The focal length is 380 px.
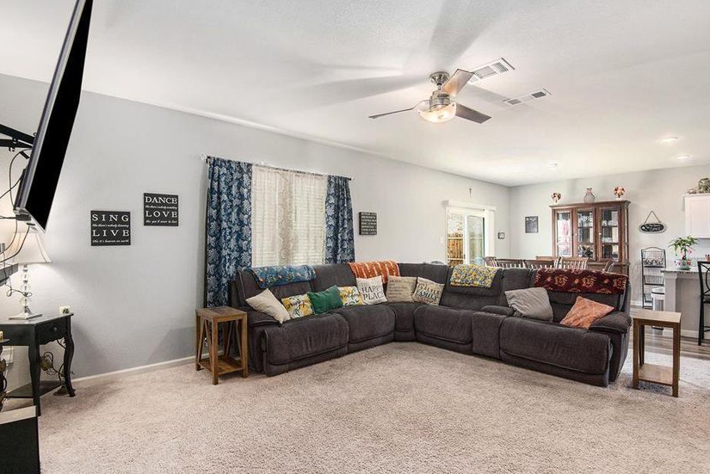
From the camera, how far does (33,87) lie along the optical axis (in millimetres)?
3339

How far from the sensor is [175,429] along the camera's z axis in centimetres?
266

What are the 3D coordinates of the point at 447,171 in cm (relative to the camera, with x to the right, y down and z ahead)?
(182, -129, 749)

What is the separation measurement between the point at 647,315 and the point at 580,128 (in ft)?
7.96

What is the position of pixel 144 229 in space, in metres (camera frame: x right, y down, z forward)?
(-2.09, -0.08, 3.87)

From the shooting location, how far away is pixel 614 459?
2227 millimetres

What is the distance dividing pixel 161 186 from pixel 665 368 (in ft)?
16.9

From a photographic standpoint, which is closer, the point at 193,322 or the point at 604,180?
the point at 193,322

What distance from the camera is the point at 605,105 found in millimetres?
3863

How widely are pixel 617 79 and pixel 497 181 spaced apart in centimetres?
538

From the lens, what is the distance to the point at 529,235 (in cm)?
905

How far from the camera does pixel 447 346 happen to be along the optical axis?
4437mm

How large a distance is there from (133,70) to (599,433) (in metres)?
4.39

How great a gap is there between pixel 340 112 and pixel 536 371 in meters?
3.31

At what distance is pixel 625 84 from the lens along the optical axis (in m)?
3.35

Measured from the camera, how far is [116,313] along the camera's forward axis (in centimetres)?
370

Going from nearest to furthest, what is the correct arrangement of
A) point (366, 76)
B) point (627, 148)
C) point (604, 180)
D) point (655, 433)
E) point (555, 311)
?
1. point (655, 433)
2. point (366, 76)
3. point (555, 311)
4. point (627, 148)
5. point (604, 180)

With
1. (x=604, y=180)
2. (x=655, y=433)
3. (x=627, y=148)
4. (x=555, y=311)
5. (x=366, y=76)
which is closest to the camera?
(x=655, y=433)

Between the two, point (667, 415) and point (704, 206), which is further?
point (704, 206)

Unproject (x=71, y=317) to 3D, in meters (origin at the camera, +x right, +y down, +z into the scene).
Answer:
(-2.41, 0.69, 3.34)

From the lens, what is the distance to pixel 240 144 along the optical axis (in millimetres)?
4572

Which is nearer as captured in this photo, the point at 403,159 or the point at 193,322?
the point at 193,322

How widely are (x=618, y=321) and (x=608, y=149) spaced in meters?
3.36
